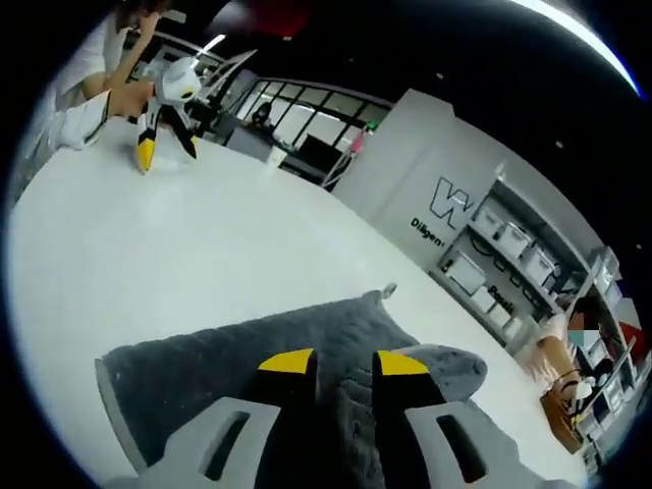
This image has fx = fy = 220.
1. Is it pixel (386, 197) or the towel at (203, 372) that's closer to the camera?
the towel at (203, 372)
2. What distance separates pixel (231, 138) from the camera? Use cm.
approximately 240.9 cm
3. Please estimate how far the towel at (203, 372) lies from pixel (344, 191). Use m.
approximately 2.908 m
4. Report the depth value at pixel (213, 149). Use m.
approximately 0.550 m
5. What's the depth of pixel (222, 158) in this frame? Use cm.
approximately 52.0 cm
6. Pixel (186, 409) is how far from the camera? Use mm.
approximately 71 mm
